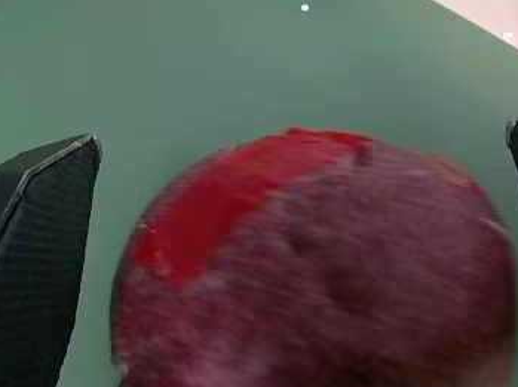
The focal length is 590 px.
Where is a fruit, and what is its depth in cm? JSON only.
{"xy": [321, 292], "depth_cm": 7.5}
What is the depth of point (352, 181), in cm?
8.5
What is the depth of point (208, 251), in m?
0.08
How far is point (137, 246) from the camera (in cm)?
9.0
